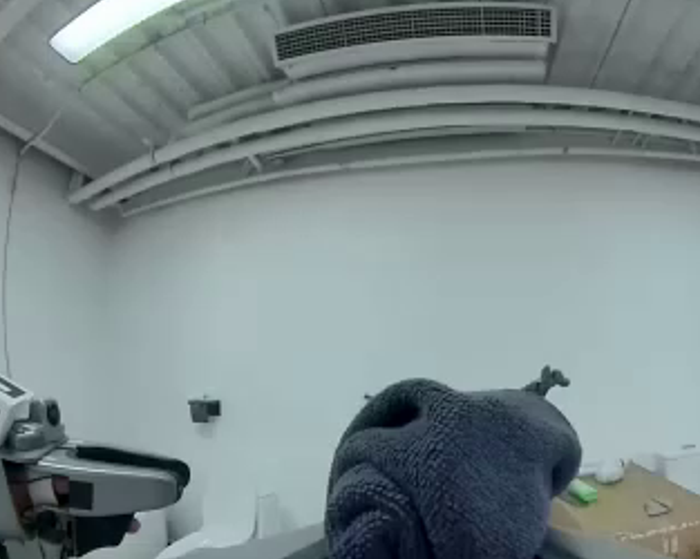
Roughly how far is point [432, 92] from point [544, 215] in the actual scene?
3.0ft
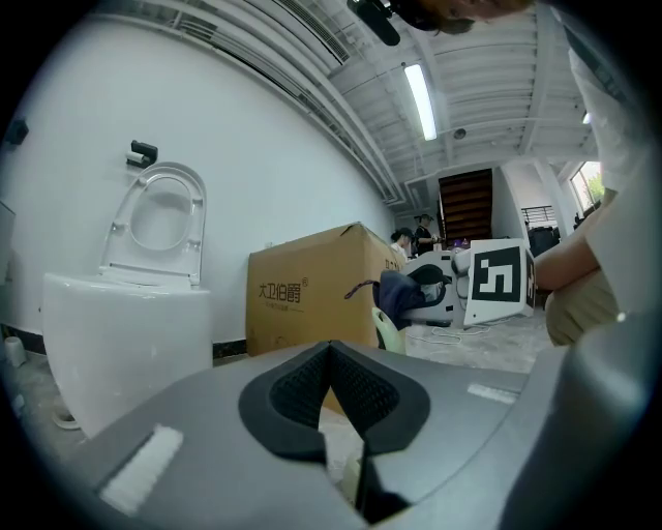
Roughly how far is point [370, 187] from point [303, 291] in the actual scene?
9.9ft
